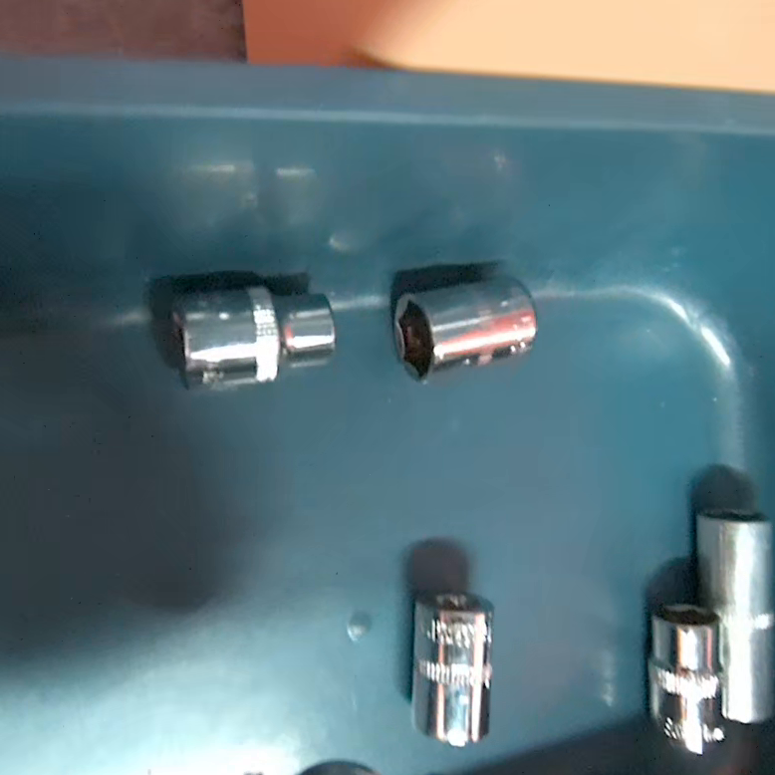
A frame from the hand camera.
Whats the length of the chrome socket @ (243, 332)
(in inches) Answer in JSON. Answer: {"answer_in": 1.2}
